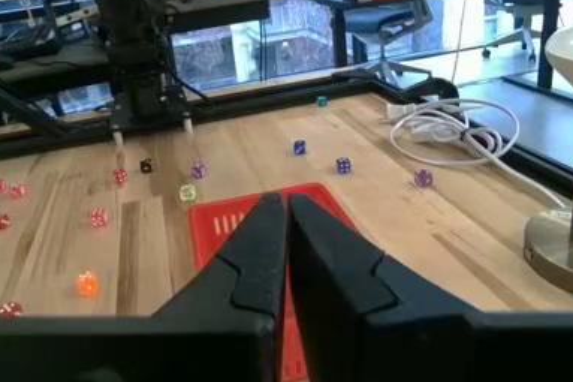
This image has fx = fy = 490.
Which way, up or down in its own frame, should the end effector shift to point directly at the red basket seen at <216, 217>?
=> down
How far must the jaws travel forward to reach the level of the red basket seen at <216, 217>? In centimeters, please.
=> 24.1 cm
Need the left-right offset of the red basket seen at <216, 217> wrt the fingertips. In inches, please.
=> 1.3 in to the left
